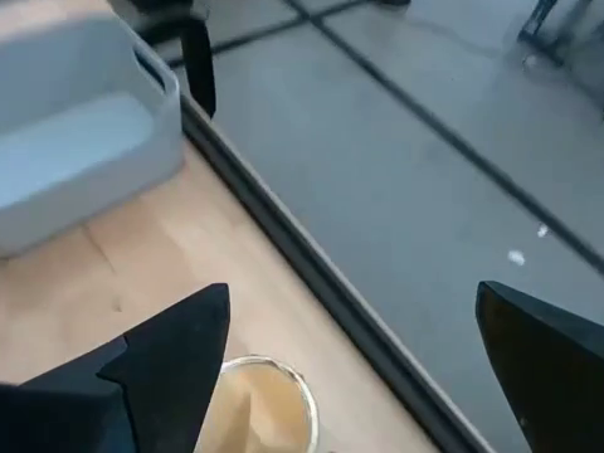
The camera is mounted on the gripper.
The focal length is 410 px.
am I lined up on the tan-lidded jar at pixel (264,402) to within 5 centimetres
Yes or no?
no

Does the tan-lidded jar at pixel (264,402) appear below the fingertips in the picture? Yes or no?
yes

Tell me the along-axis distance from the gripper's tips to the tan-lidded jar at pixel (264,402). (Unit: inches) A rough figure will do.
2 inches

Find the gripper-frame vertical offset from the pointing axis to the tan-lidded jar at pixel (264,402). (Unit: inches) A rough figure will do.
down 3 inches

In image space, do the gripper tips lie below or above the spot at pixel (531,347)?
above

